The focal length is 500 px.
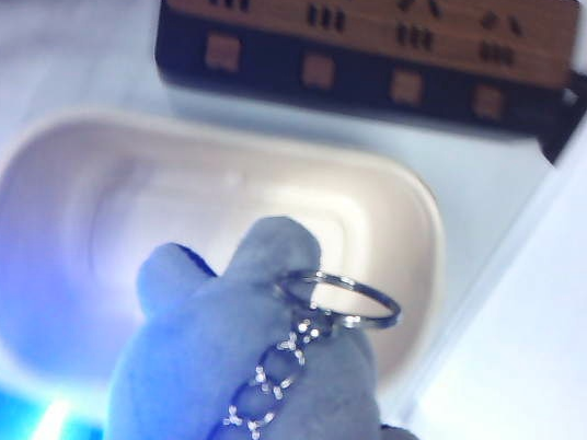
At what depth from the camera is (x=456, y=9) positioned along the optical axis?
22.9 cm

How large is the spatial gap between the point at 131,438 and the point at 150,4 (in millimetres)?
206

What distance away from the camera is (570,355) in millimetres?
302

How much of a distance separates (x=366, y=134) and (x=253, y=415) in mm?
197

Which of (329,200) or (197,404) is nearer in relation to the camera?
(197,404)

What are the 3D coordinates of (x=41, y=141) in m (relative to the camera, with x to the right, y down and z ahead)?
(-0.094, -0.029, 0.187)

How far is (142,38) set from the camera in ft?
0.760

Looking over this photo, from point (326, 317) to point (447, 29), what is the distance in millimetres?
185

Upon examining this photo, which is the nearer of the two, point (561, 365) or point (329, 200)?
point (329, 200)

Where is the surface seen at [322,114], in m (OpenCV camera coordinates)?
(0.015, -0.053, 0.250)

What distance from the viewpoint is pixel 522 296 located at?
29.0cm

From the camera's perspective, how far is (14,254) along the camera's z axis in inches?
7.91

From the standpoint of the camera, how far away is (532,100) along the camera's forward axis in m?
0.243

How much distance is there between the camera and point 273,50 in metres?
0.214

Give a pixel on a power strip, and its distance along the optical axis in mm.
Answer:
[367,42], 223 mm

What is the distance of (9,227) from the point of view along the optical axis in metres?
0.194

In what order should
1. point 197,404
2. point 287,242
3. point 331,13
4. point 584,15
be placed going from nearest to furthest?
1. point 197,404
2. point 287,242
3. point 331,13
4. point 584,15

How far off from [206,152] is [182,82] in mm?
36
